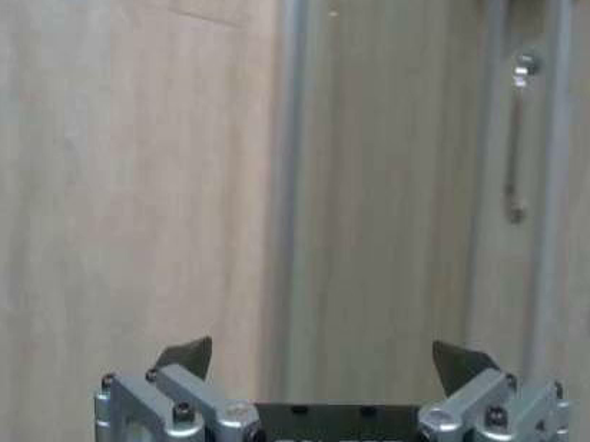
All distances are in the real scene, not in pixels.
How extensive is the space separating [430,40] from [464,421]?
591mm

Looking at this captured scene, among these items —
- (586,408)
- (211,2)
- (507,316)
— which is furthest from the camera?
(586,408)

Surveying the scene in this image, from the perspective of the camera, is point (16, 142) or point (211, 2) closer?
point (16, 142)

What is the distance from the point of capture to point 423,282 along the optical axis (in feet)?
2.14

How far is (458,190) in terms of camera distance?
0.60 m

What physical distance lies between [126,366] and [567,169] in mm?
1047

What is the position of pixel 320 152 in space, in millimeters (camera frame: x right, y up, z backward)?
(46, 96, -844)

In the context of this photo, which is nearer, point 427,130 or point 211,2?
point 427,130

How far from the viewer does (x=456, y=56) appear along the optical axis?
0.60m

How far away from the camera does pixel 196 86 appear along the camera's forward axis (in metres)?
0.75

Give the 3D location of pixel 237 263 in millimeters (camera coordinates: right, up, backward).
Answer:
(-105, -58, -844)

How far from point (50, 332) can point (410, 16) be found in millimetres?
624

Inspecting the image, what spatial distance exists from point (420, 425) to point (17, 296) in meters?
0.64

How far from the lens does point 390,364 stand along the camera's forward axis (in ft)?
2.31

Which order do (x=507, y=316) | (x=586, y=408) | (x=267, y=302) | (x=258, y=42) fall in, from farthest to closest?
(x=586, y=408) > (x=267, y=302) > (x=258, y=42) > (x=507, y=316)

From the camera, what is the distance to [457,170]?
23.69 inches

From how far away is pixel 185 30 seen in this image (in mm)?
720

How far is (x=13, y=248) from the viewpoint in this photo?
608mm

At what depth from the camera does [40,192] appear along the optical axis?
24.39 inches

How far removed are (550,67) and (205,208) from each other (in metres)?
0.53

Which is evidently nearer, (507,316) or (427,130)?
(507,316)

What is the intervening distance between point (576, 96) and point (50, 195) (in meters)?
1.16

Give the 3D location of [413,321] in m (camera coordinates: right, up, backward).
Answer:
(0.171, -0.108, -0.668)
